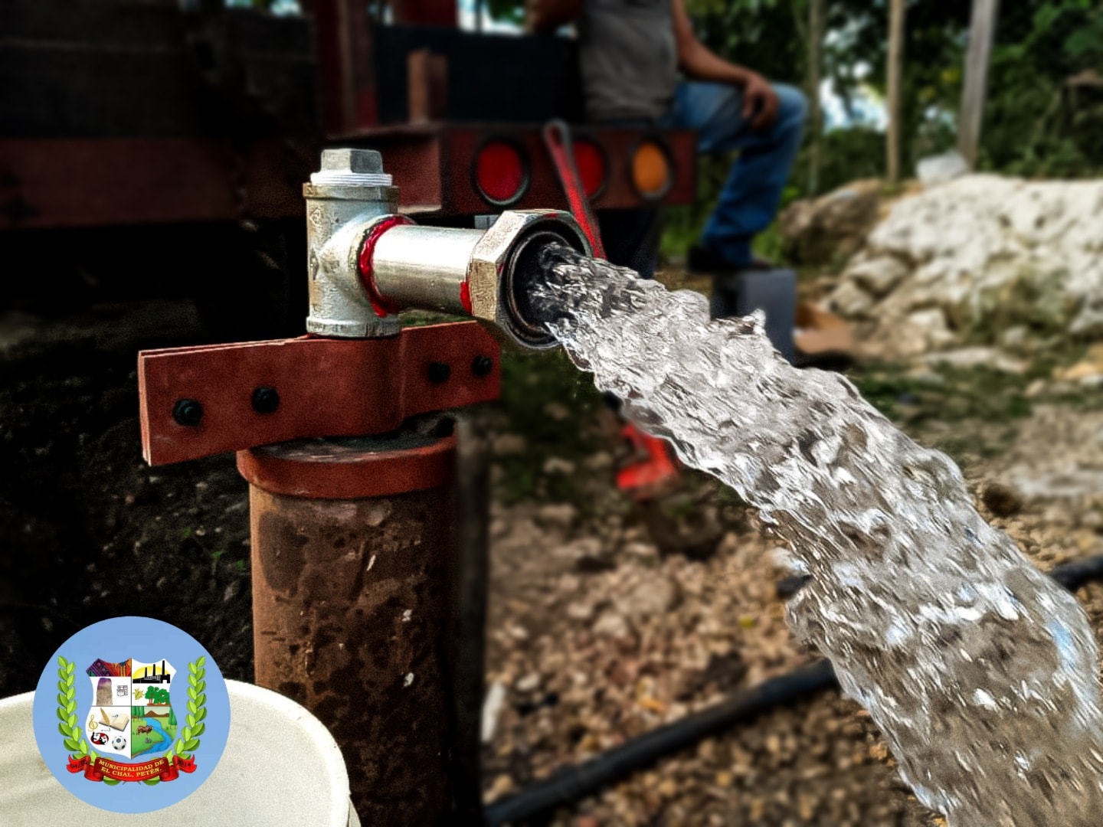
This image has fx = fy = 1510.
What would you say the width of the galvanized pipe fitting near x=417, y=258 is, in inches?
6.4 in

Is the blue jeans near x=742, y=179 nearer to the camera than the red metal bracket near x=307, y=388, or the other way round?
the red metal bracket

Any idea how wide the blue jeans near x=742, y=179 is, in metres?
0.436 m

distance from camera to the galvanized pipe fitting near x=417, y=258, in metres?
1.339 m

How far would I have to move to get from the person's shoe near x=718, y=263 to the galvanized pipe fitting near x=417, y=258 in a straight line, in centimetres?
295.9 cm

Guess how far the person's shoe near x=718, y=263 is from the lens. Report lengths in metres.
4.225 m

